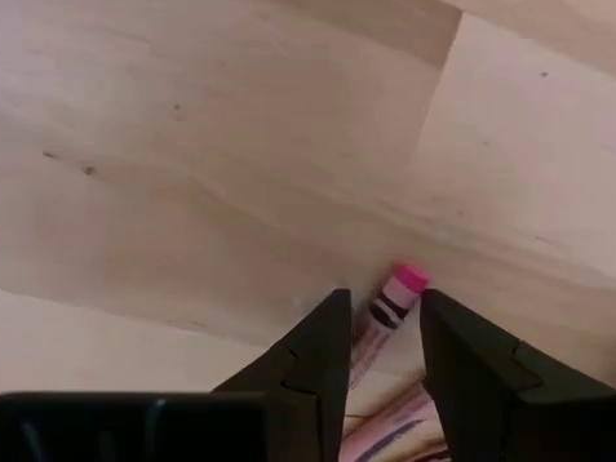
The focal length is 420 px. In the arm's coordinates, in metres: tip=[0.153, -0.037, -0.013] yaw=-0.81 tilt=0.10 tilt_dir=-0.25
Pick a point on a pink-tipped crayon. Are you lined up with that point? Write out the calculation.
Pink-tipped crayon: pixel (390, 301)
Spot straight below the gripper: (390, 304)
Offset right in the image: about 0.000 m
Offset up in the image: about 0.001 m
Image right, in the arm's axes = (cos(yaw), sin(yaw)) = (cos(-0.81), sin(-0.81)) = (0.689, -0.724)
Image up, in the arm's axes = (-sin(yaw), cos(yaw)) = (0.724, 0.689)
Move = offset right * image right + offset up * image up = 0.000 * (0.689, -0.724) + 0.001 * (0.724, 0.689) = (0.001, 0.001) m
Goal = tip + move = (0.153, -0.037) + (0.001, 0.001) = (0.154, -0.036) m
Length of the move = sqrt(0.001^2 + 0.001^2) = 0.001 m
Lined up (within 0.02 m)? 0.001 < 0.02, so yes
